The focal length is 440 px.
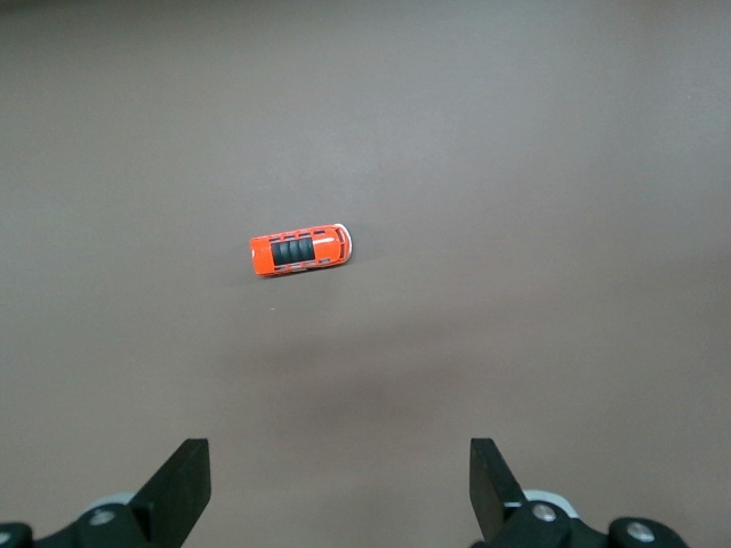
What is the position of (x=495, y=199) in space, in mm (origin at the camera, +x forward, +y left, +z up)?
(579, -165, 104)

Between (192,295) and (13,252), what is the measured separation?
0.24m

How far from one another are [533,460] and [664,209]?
385 mm

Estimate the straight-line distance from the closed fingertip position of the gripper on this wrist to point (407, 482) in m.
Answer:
0.51

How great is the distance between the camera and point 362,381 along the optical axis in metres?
0.60

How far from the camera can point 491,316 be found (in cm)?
59.6

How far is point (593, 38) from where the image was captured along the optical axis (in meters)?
0.56

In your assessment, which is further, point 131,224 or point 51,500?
point 51,500

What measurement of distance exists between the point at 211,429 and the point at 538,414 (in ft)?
1.48

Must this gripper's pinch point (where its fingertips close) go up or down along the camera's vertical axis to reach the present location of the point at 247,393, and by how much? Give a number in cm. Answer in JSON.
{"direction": "down", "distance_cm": 9.4}

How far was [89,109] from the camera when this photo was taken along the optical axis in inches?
22.02

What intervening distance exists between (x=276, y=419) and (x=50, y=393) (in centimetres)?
31.0

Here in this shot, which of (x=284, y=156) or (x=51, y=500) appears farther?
(x=51, y=500)

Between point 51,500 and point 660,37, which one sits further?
point 51,500

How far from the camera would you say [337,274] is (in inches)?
23.13

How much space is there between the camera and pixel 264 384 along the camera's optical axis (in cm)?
60.2

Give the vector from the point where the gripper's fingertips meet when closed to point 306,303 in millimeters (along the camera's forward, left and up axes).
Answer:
(427, 73, 30)

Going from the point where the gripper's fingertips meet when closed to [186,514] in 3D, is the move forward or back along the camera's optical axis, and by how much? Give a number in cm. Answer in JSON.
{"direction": "back", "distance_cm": 3.1}

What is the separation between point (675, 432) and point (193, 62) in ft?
2.69

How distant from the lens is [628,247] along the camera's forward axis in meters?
0.59

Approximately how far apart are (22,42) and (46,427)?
50.3 cm

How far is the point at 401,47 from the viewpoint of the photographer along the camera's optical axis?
55.6 centimetres

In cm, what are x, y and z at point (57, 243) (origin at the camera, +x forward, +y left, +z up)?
(57.7, 41.0, 4.6)

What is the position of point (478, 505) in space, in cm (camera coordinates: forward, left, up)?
(13.9, -3.4, -7.1)

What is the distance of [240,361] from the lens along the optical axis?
598 millimetres
